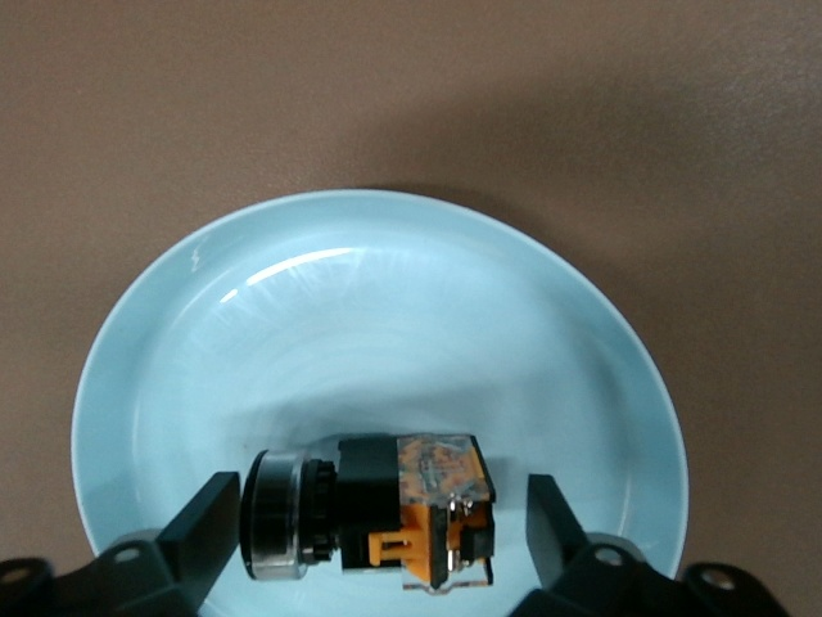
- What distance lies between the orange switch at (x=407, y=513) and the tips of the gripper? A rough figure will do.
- around 4 centimeters
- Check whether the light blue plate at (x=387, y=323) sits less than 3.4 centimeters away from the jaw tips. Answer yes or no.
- no
